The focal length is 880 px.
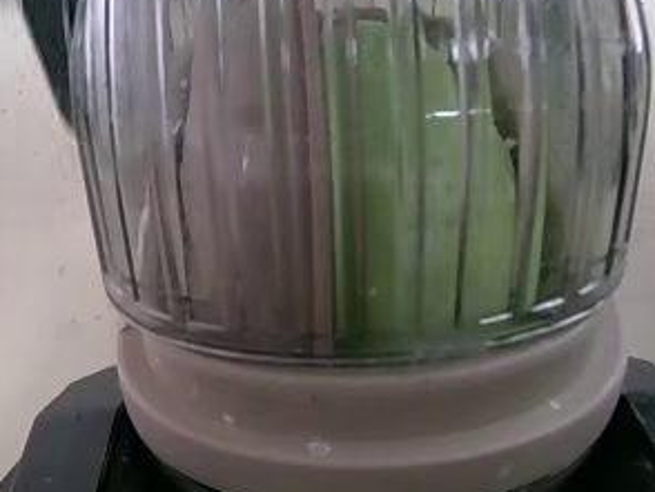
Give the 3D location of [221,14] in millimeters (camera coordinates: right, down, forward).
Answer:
(-7, -16, 61)

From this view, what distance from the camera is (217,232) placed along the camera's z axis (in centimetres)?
6.1

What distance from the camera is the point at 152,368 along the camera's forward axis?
0.068 metres

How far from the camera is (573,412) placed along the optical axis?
66 mm

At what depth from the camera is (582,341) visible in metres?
0.067

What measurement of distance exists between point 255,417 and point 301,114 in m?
0.022

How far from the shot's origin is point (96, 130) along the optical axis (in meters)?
0.065

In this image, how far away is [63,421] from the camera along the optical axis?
0.231 feet

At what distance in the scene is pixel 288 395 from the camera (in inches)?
2.47

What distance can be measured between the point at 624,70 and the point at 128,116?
3.6 cm

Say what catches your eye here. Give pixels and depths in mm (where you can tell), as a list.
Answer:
- green soap bar [411, 179]
- ribbed wall [221, 90]: 60 mm

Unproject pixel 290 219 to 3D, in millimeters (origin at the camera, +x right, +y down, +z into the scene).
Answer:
(-3, -2, 59)

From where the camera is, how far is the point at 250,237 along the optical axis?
0.060 metres

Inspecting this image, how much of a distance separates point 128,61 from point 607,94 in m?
0.034
